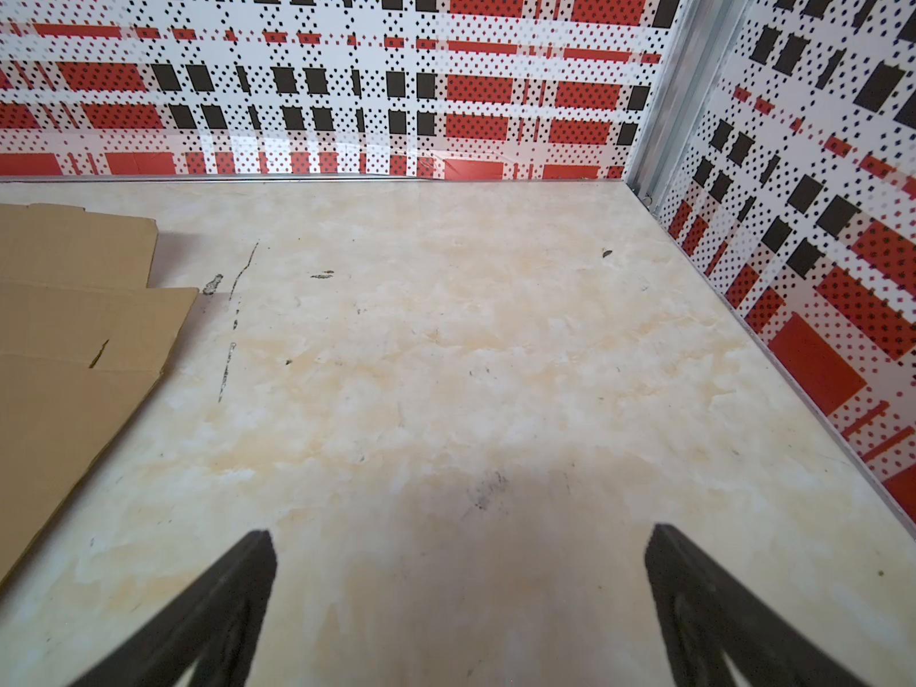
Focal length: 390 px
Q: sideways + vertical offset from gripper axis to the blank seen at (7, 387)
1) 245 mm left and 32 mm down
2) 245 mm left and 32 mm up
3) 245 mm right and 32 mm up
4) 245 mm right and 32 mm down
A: 1
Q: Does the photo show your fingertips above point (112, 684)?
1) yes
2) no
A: 1
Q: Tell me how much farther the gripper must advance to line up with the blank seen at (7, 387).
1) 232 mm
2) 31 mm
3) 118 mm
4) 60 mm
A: 3
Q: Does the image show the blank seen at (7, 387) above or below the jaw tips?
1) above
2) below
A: 1
